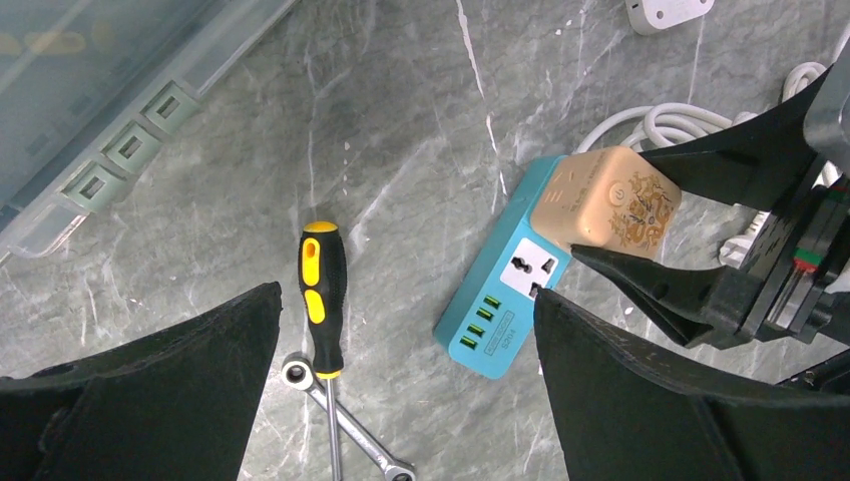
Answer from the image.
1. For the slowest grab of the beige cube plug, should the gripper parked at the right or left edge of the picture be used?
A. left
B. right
A.
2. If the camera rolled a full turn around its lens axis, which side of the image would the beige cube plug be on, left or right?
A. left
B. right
B.
